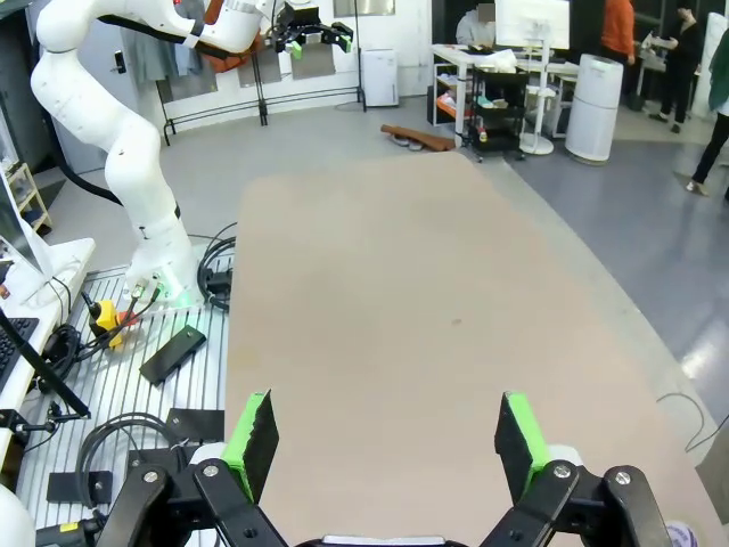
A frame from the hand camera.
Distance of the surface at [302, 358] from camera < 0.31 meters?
no
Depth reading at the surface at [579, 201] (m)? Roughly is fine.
2.5 meters
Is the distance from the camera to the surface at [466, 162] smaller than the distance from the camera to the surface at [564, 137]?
yes
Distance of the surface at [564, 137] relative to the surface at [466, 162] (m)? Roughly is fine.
2.9 meters
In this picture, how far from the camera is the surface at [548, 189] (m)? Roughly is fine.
2.6 meters
